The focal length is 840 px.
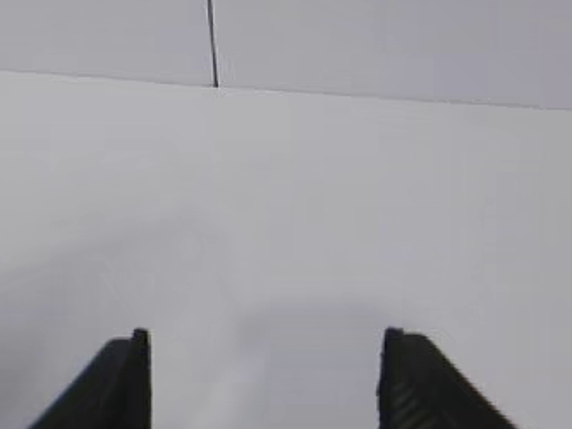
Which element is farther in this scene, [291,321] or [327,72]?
[327,72]

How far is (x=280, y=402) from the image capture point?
454 mm

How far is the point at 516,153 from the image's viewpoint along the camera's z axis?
2.014 feet

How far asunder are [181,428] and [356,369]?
0.101 m

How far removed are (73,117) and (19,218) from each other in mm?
123

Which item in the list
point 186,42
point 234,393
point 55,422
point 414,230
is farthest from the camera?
point 186,42

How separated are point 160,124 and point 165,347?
0.228 m

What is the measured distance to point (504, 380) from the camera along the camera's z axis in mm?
461

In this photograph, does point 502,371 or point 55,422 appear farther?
point 502,371

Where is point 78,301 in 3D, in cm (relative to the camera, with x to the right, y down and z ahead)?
(-12.8, 5.3, 51.6)

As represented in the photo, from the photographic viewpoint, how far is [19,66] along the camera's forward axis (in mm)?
716

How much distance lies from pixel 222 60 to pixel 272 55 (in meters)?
0.042

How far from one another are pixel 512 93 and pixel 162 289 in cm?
30.9

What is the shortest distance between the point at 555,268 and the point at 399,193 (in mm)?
117

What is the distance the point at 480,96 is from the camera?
2.135 feet

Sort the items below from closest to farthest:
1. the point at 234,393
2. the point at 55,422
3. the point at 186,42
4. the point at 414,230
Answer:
the point at 55,422 → the point at 234,393 → the point at 414,230 → the point at 186,42

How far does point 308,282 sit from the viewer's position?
52.2 centimetres

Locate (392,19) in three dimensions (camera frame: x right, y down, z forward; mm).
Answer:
(78, -143, 619)

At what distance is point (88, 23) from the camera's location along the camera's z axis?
0.672 metres

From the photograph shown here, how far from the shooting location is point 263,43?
2.148ft

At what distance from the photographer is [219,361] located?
0.477 meters

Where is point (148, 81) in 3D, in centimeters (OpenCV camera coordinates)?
(-11.5, -11.1, 70.1)

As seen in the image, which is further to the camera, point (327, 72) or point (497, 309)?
point (327, 72)
